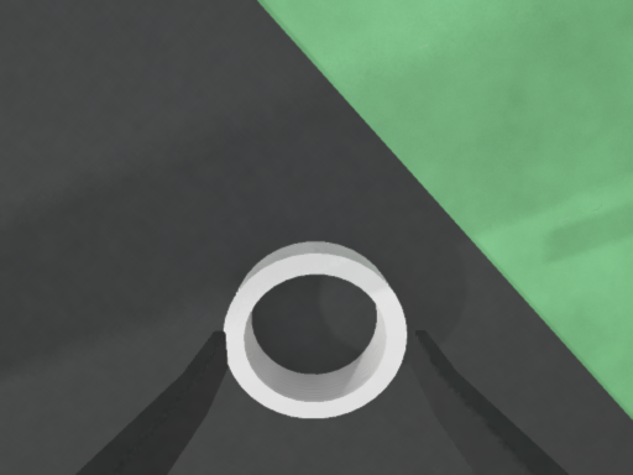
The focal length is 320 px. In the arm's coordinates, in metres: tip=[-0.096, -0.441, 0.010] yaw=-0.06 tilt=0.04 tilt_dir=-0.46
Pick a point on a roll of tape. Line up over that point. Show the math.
Roll of tape: at (323, 386)
Where the gripper would land: (316, 303)
Offset right in the image ≈ 0.003 m
Offset up in the image ≈ -0.049 m
Image right, in the arm's axes = (cos(yaw), sin(yaw)) = (cos(-0.06), sin(-0.06)) = (0.998, -0.060)
Image up, in the arm's axes = (-sin(yaw), cos(yaw)) = (0.060, 0.998)
Move = offset right × image right + offset up × image up = 0.003 × (0.998, -0.060) + (-0.049) × (0.060, 0.998) = (0.000, -0.049) m
Target = tip + move = (-0.096, -0.441) + (0.000, -0.049) = (-0.096, -0.490) m
Distance to move = √(0.000² + (-0.049)²) = 0.049 m
Lined up to begin with (within 0.02 m)? 0.049 ≥ 0.02, so no
